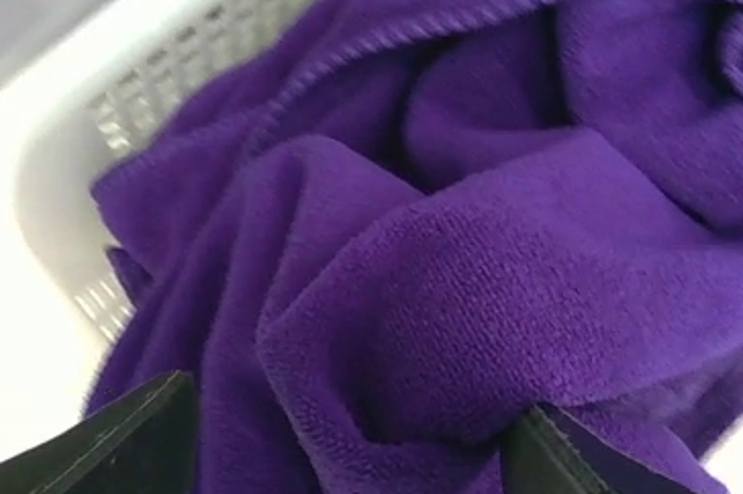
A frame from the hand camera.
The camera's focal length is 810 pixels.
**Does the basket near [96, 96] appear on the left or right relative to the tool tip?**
left

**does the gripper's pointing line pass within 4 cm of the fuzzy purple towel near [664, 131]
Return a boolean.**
false

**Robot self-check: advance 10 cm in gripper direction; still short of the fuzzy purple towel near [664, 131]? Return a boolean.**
false

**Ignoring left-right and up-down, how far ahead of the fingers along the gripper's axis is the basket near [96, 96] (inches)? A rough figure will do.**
4 in

